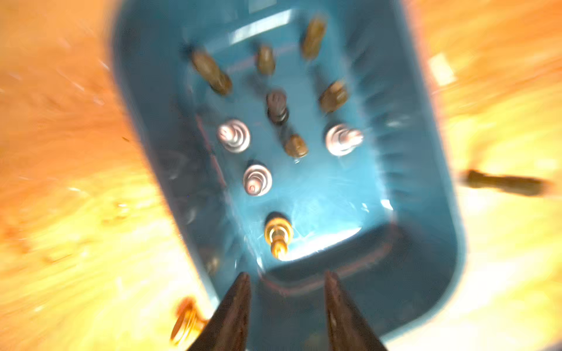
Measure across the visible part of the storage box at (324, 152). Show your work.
Physical span ≈ 17.0 cm
Endpoints: (164, 195), (436, 123)
Apparent span = √((436 - 164)² + (195 - 123)²) = 281 px
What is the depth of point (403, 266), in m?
0.166
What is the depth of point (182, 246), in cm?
18.4
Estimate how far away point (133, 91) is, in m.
0.110
